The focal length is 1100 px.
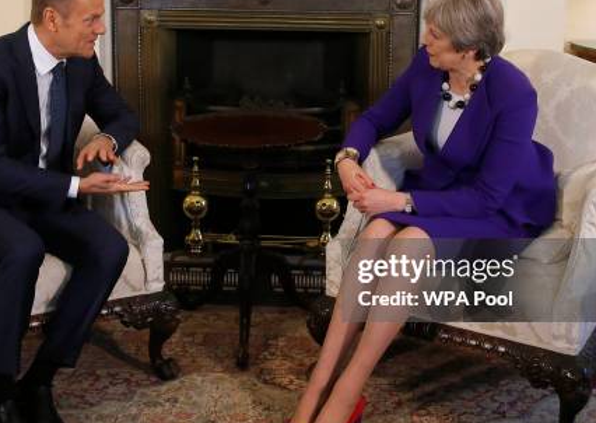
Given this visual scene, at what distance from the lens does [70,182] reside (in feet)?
9.27

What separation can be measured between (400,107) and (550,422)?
37.8 inches

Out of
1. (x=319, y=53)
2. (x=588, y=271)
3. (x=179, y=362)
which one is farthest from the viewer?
(x=319, y=53)

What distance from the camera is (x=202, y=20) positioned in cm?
422

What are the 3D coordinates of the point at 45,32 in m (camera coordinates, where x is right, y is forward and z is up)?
(-0.66, 2.84, 0.47)

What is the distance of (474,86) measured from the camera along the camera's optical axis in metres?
2.91

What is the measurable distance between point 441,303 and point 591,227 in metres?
0.44

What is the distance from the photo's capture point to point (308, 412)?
2784 millimetres

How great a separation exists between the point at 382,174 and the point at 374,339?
2.02ft

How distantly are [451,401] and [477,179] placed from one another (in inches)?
25.9

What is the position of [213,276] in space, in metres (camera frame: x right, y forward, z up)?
(-0.28, 3.70, -0.22)

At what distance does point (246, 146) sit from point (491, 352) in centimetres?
93

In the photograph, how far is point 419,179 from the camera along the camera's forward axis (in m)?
3.11

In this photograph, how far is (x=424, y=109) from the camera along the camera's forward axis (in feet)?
9.87

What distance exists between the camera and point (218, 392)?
3.13 meters

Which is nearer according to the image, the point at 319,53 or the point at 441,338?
the point at 441,338

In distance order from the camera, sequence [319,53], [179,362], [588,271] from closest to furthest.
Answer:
[588,271], [179,362], [319,53]

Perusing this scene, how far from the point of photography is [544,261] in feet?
9.53

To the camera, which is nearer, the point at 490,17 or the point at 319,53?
the point at 490,17

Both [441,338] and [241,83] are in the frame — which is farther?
[241,83]

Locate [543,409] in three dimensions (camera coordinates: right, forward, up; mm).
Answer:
(676, 3071, -545)

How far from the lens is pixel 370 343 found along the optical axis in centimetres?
272

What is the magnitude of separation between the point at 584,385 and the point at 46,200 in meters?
1.43
